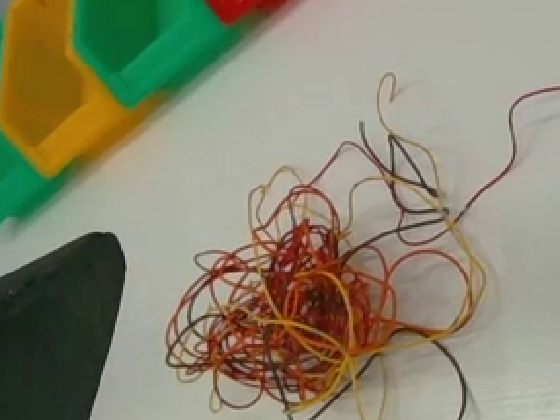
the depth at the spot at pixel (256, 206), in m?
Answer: Roughly 0.520 meters.
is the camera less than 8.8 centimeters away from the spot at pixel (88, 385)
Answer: no
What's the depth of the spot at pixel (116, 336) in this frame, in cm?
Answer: 59.6 centimeters, roughly.
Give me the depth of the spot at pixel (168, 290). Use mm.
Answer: 566 millimeters.
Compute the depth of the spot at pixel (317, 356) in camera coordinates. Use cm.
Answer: The spot at pixel (317, 356) sits about 39.9 centimeters away.
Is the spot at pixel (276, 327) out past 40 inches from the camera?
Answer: no
